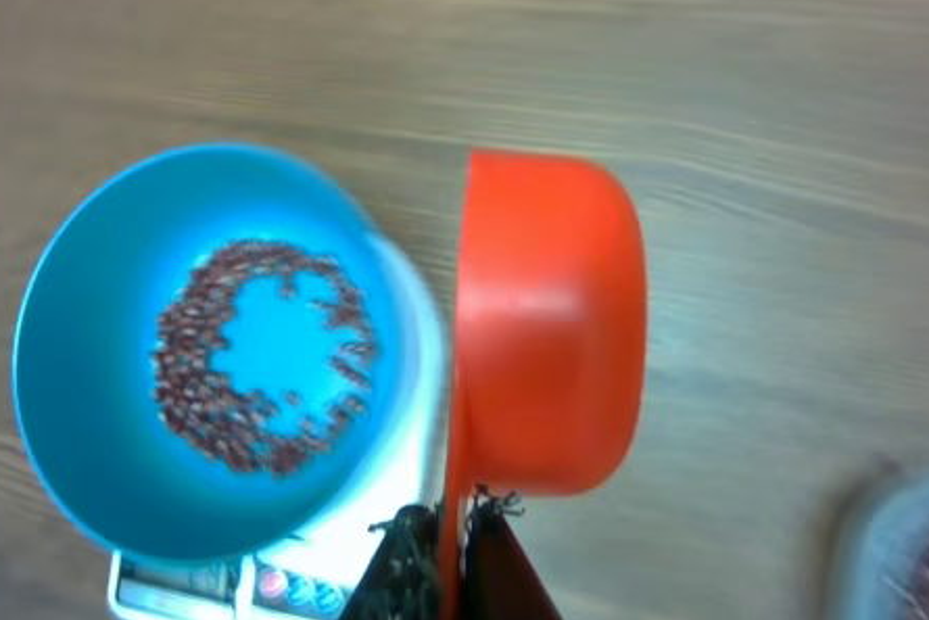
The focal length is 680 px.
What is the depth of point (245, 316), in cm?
32.6
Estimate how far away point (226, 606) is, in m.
0.332
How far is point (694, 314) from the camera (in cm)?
33.3
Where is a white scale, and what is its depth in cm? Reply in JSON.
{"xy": [251, 608], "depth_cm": 33.0}
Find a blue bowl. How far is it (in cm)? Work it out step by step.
Position in the image: (159, 502)
Edges: (207, 145), (207, 560)
Size in pixels = 560 - 145 = 415 px
Actual size ≈ 16.3 cm
Depth = focal length × actual size / size in pixels = 680 × 16.3 / 415 = 26.7 cm
